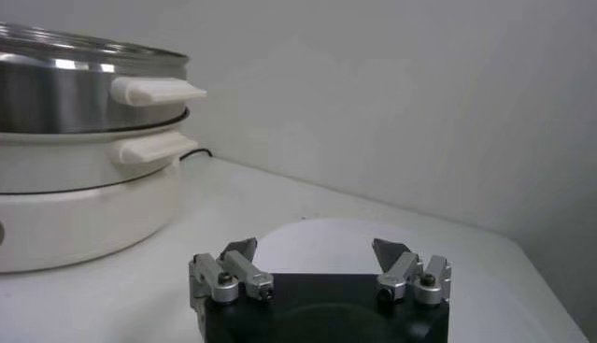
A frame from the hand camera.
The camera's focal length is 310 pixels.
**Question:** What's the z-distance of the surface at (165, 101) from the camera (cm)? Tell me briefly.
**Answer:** 29.9 cm from the camera.

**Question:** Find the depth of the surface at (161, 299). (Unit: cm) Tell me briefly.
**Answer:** The depth is 30.2 cm.

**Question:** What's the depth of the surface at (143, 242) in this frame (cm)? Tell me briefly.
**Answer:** About 38.1 cm from the camera.

